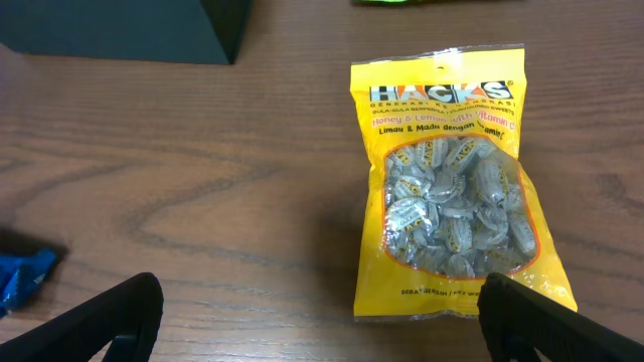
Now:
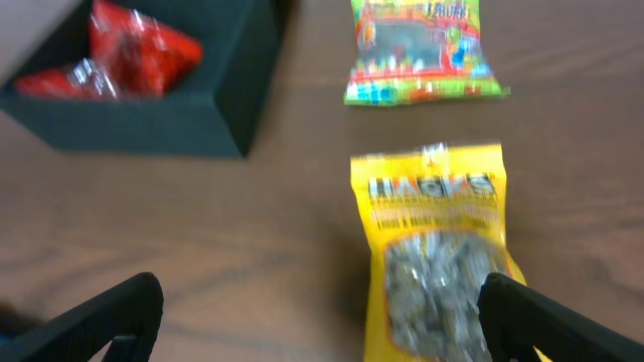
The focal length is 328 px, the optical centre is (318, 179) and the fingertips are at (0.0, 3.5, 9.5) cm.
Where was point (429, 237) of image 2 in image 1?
[435, 145]
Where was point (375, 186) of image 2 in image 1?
[378, 90]
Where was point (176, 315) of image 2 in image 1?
[159, 226]
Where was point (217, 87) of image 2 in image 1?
out of view
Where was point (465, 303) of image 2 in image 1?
[470, 213]
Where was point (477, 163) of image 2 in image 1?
[494, 66]
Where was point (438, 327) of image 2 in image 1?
[439, 238]
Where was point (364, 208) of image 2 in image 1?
[364, 114]
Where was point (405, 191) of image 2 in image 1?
[410, 96]
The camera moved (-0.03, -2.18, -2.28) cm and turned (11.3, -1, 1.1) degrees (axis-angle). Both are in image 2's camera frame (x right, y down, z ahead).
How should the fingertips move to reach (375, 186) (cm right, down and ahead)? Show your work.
In image 1: (378, 90)
Lens distortion: small
Corrected for the turn = (378, 90) rotated by (-11.3, 1, -1.1) degrees = (381, 155)
Shift in y = 155 - 186 = -31 px
Pixels from centre = 155 - 179 = -24 px
Depth = (focal length · move down - pixels from centre · move ahead) / shift = (328 · (-2.18) - (-24) · (-2.28)) / (-31) = (-715.04 - 54.72) / (-31) = -769.76 / (-31) = 24.8 cm
Right of the camera = (x - centre x) · depth / focal length = (375 - 318) · 24.8 / 328 = 4.3 cm
Down from the camera = (y - centre y) · depth / focal length = (186 - 179) · 24.8 / 328 = 0.5 cm
Offset = (right, down, depth) - fingertips = (4.3, 0.5, 24.8) - (0.0, 3.5, 9.5) = (4.3, -3.0, 15.3) cm
Is that point where the fingertips would close? no
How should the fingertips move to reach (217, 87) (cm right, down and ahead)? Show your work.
In image 1: out of view, so can't triangulate
Estimated depth ≈ 23.9 cm
Right of the camera = (x - centre x) · depth / focal length = (217 - 318) · 23.9 / 328 = -7.4 cm
Down from the camera = (y - centre y) · depth / focal length = (87 - 179) · 23.9 / 328 = -6.7 cm
Offset = (right, down, depth) - fingertips = (-7.4, -6.7, 23.9) - (0.0, 3.5, 9.5) = (-7.4, -10.2, 14.4) cm
Is that point where the fingertips would close? no
